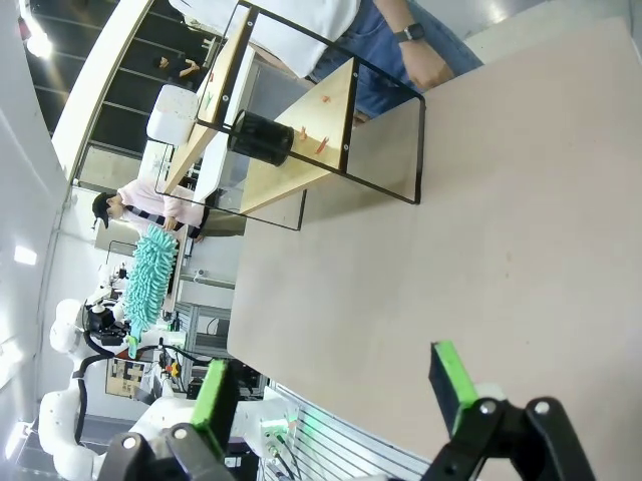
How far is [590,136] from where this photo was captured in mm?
326

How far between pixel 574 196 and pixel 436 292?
0.769 ft

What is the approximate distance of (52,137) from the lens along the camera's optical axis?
4.349 metres

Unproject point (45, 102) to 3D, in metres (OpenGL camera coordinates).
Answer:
(-4.361, 2.298, -4.157)

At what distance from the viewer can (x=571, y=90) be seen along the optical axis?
350 millimetres

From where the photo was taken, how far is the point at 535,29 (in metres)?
1.351

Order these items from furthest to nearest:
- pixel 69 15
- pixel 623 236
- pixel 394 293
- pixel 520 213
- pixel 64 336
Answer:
pixel 69 15 → pixel 64 336 → pixel 394 293 → pixel 520 213 → pixel 623 236

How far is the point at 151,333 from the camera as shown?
223.2cm

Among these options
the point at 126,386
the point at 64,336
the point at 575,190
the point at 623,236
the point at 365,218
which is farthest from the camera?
the point at 126,386

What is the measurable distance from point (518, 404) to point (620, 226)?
0.229 metres

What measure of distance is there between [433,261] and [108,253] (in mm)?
5841

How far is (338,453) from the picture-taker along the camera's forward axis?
2.608 ft

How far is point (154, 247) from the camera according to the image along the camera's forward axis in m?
0.750

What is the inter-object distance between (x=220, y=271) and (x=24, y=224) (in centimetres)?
275.6

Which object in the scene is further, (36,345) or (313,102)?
(36,345)

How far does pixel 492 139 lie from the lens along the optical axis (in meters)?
0.458

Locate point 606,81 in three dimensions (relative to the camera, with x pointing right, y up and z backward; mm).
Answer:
(349, 203, -304)

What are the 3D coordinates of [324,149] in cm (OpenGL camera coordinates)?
(0.5, 14.5, -52.1)

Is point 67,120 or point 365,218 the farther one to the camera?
point 67,120

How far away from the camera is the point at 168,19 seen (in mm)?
4788

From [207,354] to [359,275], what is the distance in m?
1.925

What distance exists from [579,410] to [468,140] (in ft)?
1.306

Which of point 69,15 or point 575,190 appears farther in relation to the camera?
point 69,15
